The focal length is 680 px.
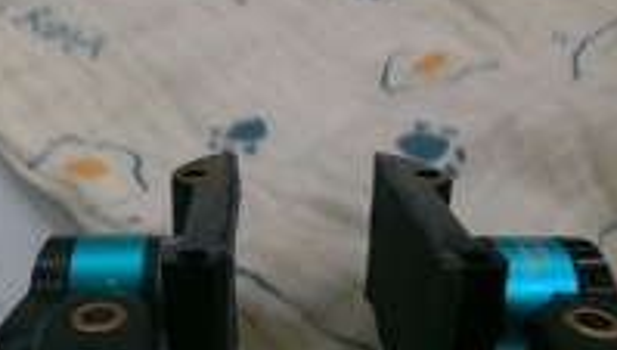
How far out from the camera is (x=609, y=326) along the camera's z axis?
7.5cm

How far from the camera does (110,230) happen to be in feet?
0.484

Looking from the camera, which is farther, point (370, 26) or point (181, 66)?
point (370, 26)

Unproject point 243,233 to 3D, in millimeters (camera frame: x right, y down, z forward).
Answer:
(-15, 14, 155)

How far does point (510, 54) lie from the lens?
0.685ft

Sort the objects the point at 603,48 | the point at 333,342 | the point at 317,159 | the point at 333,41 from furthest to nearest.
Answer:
the point at 603,48 → the point at 333,41 → the point at 317,159 → the point at 333,342

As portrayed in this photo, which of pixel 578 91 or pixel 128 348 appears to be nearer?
pixel 128 348

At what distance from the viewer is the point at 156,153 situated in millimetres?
162

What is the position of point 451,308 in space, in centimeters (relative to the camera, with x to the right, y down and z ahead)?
(1.6, 1.5, 7.7)

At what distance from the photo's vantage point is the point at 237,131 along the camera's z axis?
171 millimetres

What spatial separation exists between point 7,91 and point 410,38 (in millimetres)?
115

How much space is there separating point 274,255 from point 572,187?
8.4cm

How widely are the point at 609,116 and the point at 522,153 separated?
0.100 ft

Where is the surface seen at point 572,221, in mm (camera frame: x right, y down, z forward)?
(66, 12, 178)

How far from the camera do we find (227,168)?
104mm

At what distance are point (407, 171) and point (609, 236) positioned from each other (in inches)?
3.75

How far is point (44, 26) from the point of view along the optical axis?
0.177 metres

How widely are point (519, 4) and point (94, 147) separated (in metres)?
0.143

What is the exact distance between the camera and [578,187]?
0.606ft

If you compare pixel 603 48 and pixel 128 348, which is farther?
pixel 603 48

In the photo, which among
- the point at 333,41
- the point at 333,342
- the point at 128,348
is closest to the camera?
the point at 128,348

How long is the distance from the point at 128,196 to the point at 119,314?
87 millimetres

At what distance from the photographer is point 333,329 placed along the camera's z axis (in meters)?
0.147
